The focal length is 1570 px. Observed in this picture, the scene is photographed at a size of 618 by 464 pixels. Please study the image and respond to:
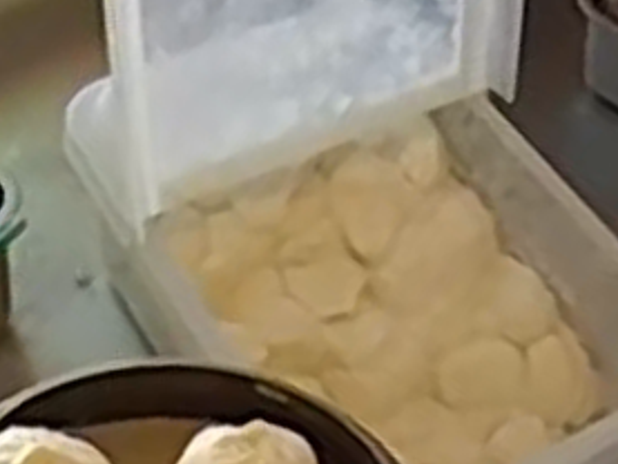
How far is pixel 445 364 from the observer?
77.4cm

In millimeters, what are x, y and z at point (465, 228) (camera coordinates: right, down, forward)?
(82, -2, 819)

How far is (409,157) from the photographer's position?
83.6 cm

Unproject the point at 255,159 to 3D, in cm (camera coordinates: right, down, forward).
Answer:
(-2.5, -3.5, 75.7)

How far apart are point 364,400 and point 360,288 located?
0.205 ft

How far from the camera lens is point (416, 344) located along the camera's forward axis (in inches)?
30.64

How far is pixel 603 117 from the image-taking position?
95.4 centimetres

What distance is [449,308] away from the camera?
793 mm

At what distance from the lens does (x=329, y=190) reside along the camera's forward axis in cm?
81.5

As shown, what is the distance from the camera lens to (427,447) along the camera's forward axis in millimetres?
746

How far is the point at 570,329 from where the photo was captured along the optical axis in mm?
777

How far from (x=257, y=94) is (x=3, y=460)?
0.267 meters

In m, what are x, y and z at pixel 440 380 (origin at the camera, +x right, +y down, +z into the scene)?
(0.064, 0.072, 0.768)

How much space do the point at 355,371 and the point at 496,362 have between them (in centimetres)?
7.1

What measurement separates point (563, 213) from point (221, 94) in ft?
0.585

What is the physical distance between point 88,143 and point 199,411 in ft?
0.689

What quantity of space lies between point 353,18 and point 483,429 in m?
0.204

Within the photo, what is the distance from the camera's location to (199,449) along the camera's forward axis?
1.732 ft
